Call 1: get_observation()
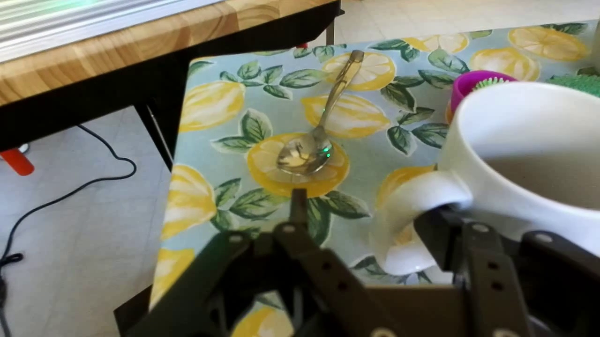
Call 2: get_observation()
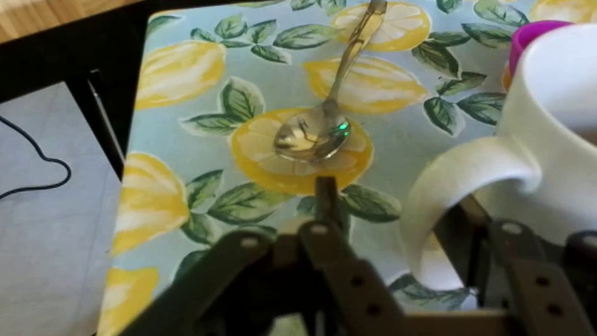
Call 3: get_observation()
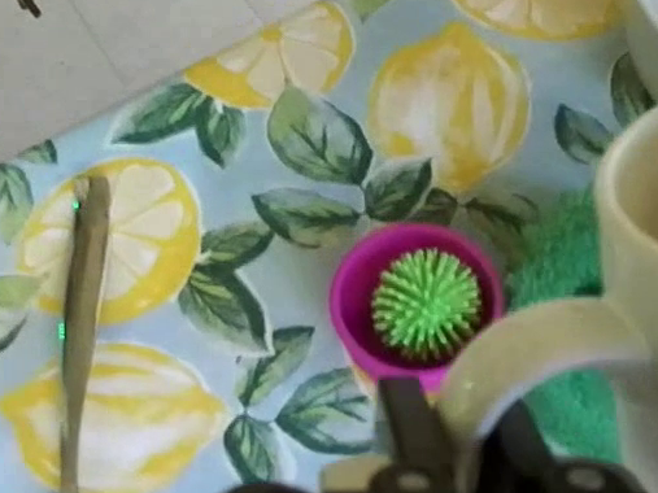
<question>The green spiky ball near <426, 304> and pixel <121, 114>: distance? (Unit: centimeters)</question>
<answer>roughly 17 centimeters</answer>
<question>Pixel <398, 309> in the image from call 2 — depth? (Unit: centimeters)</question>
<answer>roughly 9 centimeters</answer>
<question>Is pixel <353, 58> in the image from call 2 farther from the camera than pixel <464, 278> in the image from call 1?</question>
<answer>yes</answer>
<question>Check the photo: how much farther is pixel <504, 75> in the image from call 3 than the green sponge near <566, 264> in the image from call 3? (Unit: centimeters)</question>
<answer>roughly 9 centimeters</answer>
